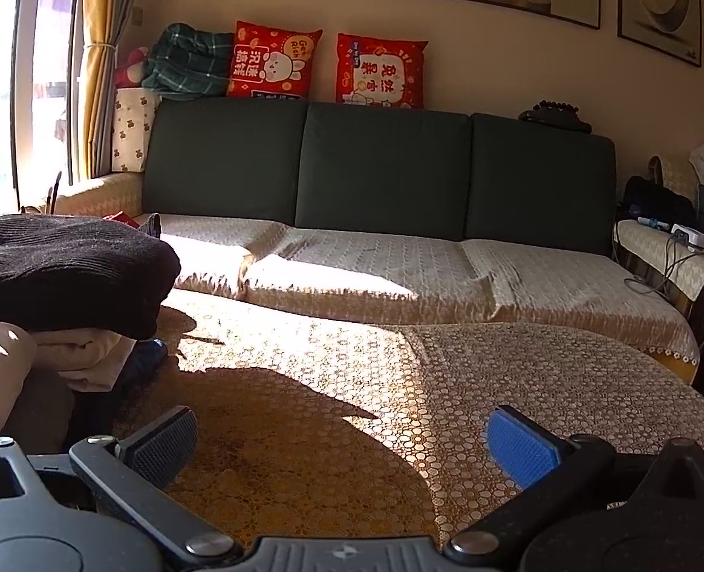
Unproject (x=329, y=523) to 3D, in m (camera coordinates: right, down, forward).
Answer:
(-0.020, 0.223, 0.385)

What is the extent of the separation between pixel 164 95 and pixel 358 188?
86.6cm

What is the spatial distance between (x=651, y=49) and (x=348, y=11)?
1337 mm

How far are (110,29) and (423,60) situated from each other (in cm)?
119.6

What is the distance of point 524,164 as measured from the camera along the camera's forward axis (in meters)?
1.55

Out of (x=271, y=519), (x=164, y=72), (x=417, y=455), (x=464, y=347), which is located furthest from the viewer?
(x=164, y=72)

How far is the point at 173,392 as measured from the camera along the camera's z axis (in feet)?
1.80

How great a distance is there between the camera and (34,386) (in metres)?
0.36

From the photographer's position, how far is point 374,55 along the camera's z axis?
154.6 cm

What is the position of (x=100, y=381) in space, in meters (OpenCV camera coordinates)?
(-0.282, 0.105, 0.446)

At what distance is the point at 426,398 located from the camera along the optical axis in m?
0.59

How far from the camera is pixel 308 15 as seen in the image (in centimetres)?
157.9

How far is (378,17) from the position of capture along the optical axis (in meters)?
1.57

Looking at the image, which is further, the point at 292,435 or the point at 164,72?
the point at 164,72

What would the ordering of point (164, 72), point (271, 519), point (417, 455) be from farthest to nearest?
point (164, 72), point (417, 455), point (271, 519)

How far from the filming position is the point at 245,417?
52.1cm

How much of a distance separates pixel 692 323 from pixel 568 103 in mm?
1011

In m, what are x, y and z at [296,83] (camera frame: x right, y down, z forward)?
(-0.212, -0.781, 1.619)

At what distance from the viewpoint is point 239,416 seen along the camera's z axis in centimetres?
52.0

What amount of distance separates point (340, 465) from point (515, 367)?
0.35 metres

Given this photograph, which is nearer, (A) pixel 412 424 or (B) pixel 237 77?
(A) pixel 412 424

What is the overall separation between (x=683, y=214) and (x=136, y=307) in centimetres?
173.3
